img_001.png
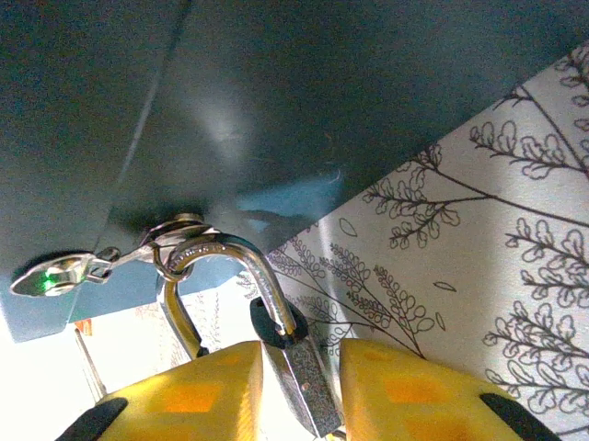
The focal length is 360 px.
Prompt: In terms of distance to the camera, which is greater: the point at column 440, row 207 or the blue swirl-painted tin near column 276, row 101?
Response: The point at column 440, row 207.

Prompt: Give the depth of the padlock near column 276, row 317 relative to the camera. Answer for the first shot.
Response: 9.2 cm.

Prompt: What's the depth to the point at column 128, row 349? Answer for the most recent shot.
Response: 31.4 cm.

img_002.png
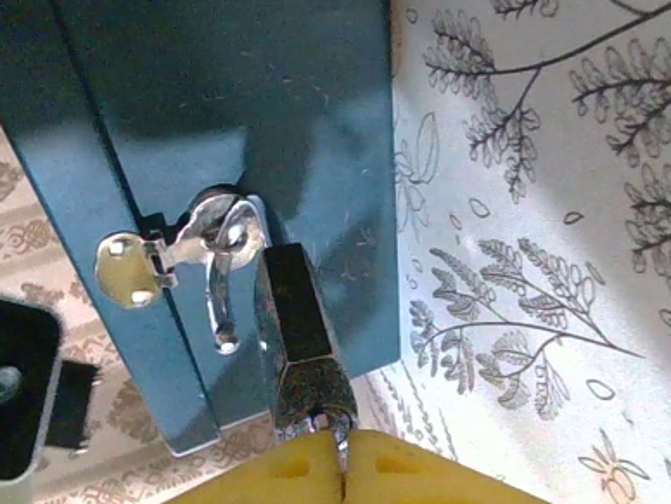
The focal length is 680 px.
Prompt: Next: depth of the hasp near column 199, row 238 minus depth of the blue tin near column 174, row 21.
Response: 2.8 cm.

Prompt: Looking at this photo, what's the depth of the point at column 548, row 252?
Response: 10.3 cm.

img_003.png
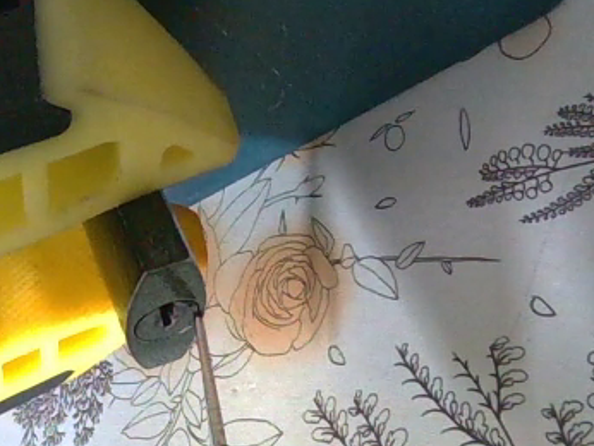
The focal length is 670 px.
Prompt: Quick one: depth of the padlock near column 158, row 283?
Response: 9.0 cm.

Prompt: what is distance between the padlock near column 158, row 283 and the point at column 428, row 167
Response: 5.8 cm.

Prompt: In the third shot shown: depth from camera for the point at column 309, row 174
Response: 14.5 cm.

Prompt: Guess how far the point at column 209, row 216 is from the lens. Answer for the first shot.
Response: 8.3 cm.

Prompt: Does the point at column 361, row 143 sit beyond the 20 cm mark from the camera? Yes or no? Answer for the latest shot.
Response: No.

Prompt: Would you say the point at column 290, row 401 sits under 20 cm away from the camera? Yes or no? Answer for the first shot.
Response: Yes.

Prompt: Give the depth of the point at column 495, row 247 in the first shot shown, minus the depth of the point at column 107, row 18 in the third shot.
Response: -2.1 cm.

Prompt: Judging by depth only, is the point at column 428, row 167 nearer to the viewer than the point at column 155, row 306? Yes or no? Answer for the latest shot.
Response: No.

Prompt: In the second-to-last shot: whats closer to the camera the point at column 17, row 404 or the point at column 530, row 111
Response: The point at column 530, row 111.

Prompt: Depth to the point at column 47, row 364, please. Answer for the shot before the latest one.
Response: 16.7 cm.

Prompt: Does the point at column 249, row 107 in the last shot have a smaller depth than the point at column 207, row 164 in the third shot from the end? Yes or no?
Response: No.

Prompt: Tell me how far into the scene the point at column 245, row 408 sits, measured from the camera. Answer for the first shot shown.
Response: 6.2 cm.

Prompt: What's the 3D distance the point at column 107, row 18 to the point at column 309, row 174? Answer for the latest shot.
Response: 6.6 cm.

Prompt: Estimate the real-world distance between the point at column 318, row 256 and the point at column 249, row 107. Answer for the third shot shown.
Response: 3.3 cm.

